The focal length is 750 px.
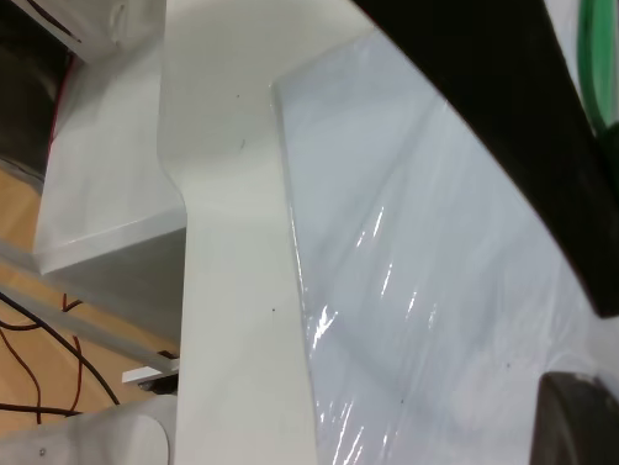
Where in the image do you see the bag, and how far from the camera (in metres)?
(413, 289), 0.301 metres

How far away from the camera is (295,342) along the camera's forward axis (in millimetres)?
323

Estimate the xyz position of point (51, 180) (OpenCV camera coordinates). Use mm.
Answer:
(-375, -75, 1092)

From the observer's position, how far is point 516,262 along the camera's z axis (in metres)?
0.279

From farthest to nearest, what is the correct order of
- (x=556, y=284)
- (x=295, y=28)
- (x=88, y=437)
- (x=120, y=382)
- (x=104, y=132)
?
1. (x=120, y=382)
2. (x=104, y=132)
3. (x=88, y=437)
4. (x=295, y=28)
5. (x=556, y=284)

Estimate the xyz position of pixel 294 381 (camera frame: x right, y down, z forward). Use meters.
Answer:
(-0.006, 0.063, 0.315)

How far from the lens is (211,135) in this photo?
40.7 centimetres

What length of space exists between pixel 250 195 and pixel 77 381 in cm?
129.1

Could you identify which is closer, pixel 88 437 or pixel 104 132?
pixel 88 437

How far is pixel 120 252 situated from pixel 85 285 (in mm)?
124

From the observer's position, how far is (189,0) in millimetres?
479

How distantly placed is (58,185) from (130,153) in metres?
0.133

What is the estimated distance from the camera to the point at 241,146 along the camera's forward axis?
0.390 meters

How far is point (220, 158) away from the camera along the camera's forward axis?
0.395 meters

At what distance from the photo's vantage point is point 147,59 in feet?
3.616

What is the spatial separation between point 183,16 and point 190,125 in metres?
0.095

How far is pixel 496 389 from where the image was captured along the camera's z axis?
0.265 m

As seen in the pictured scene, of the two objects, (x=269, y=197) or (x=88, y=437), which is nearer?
(x=269, y=197)
